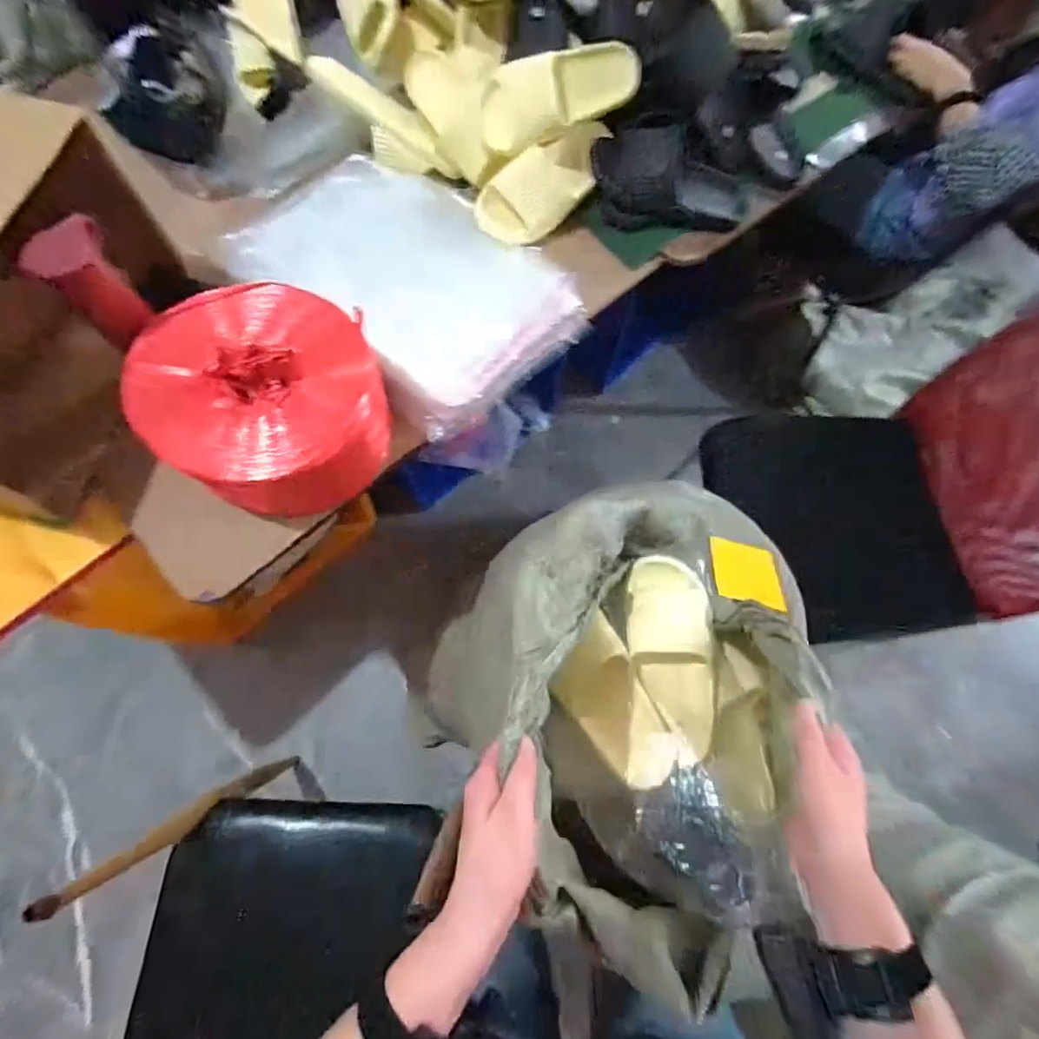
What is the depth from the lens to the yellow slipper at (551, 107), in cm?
80.1
